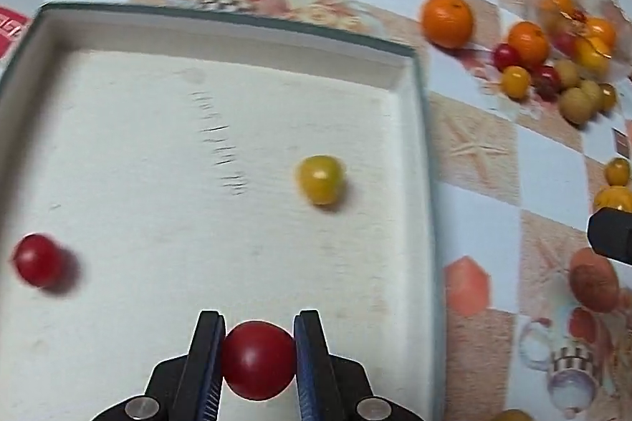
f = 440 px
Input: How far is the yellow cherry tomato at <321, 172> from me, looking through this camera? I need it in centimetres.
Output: 19.7 centimetres
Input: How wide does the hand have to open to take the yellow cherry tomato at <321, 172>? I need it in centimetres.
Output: 2.2 centimetres
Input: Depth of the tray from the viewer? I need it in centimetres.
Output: 21.5 centimetres
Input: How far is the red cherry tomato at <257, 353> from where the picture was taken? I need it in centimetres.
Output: 10.7 centimetres
